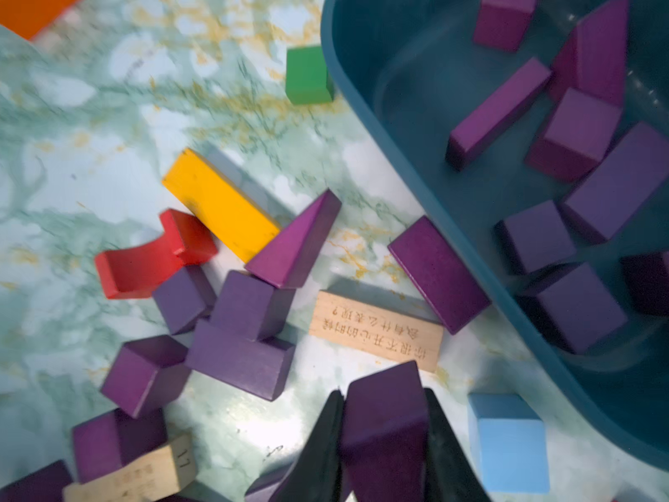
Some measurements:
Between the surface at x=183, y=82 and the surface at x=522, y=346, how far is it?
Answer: Just about 29.2 cm.
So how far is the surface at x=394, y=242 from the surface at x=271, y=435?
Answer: Just about 13.4 cm.
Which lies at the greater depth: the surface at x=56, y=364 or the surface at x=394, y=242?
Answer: The surface at x=56, y=364 is further away.
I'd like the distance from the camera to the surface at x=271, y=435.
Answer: I'd say 18.1 cm.
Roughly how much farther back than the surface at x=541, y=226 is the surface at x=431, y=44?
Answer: Roughly 4.2 cm.
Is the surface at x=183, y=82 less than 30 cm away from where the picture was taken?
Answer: Yes.
